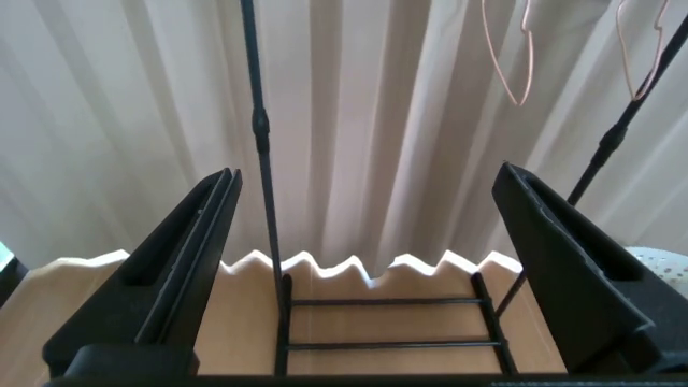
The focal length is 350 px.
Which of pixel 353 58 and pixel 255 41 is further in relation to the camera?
pixel 353 58

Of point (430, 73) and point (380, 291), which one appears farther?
point (380, 291)

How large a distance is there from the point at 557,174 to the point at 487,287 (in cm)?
51.9

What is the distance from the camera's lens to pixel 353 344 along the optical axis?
1196mm

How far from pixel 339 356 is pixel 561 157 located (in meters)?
0.98

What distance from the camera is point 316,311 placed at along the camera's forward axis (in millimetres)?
1288

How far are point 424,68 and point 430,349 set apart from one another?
92.7 cm

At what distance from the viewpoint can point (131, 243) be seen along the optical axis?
131.9 centimetres

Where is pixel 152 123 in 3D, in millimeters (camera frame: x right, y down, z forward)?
(-517, -193, 957)

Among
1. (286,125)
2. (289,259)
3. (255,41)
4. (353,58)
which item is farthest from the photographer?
(289,259)

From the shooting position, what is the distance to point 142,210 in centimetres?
119.6

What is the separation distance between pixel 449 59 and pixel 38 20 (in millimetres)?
953

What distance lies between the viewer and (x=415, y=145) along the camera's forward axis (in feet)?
3.34

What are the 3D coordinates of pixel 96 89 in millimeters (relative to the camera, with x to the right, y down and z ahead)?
(-619, -262, 881)

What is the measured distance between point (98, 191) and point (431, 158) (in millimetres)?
1073

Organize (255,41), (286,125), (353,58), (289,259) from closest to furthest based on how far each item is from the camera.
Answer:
1. (255,41)
2. (353,58)
3. (286,125)
4. (289,259)

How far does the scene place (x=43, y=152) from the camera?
994 millimetres

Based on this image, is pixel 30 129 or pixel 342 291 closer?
pixel 30 129

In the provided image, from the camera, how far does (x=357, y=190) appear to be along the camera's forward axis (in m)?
1.15

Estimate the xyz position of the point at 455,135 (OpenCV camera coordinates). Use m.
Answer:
(0.334, -0.168, 1.025)

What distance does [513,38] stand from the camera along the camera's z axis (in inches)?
32.06

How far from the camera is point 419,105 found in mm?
898

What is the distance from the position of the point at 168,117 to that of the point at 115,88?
13.6 cm
